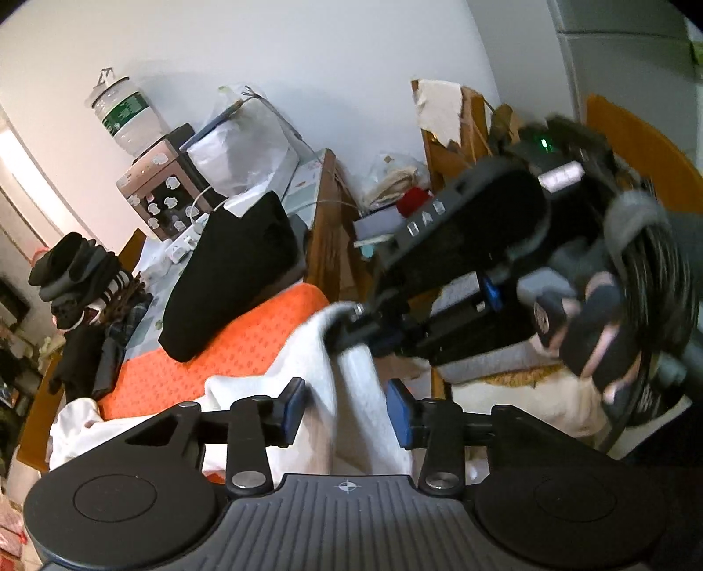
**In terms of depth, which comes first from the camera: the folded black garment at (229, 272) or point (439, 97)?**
The folded black garment at (229, 272).

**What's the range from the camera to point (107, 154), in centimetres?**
101.2 cm.

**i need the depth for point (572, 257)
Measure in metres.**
0.134 m.

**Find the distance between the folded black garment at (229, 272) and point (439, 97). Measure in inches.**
30.7 in.

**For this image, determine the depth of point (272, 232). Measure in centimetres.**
58.5 cm.

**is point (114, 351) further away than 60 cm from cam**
Yes.

